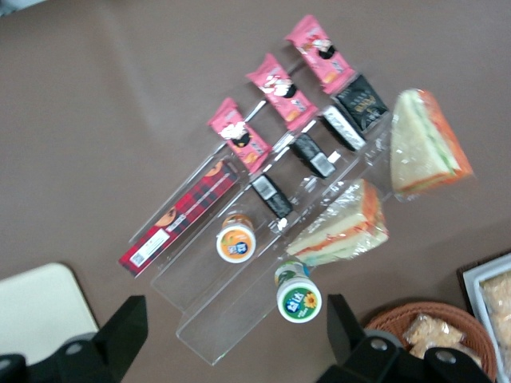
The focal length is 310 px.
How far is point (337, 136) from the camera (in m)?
0.455
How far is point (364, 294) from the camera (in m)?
0.628
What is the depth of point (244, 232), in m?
0.432
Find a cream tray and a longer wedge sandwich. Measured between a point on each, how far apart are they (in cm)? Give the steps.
Cream tray: at (36, 310), depth: about 61.8 cm
Longer wedge sandwich: at (343, 225), depth: about 36.6 cm
Offset in the image plane: about 58.8 cm
Depth offset = 61.8 - 36.6 = 25.2 cm
Distance = sqrt(offset in the image plane^2 + depth offset^2) = sqrt(58.8^2 + 25.2^2) = 64.0 cm
